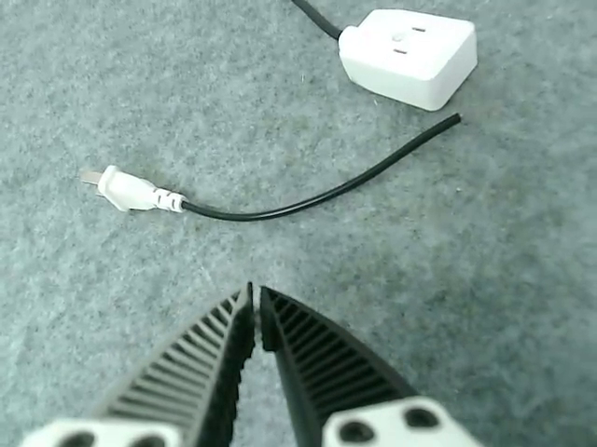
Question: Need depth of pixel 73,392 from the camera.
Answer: 190 mm

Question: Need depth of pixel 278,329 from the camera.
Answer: 109 mm

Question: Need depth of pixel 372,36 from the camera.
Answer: 172 mm

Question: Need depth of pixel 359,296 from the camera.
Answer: 162 mm

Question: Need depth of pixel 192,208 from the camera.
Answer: 195 mm

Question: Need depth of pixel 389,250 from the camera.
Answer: 163 mm

